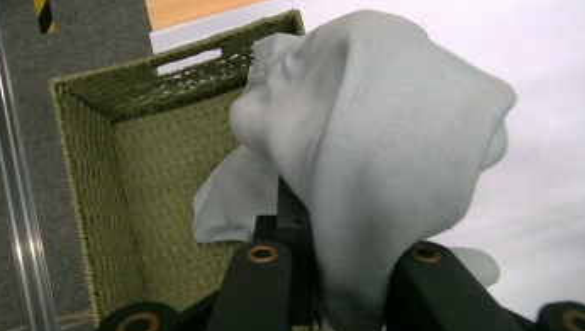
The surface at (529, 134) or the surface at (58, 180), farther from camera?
surface at (58, 180)
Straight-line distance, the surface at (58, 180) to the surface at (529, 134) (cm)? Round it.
124
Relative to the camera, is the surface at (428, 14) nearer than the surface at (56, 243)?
yes
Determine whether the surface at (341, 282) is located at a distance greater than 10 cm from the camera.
no
